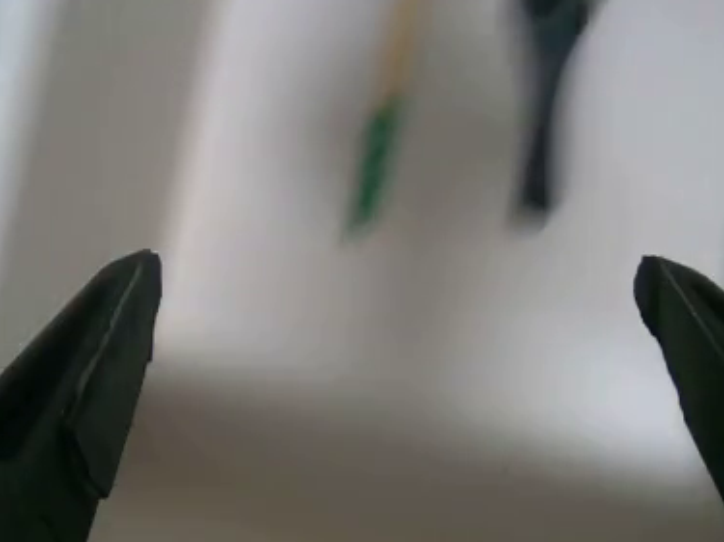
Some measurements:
The surface at (653, 120) is at a depth of 13.9 in.
The picture puts the surface at (365, 361) at a depth of 14.0 in.
The distance between the lens and the surface at (616, 444) is 13.2 in.
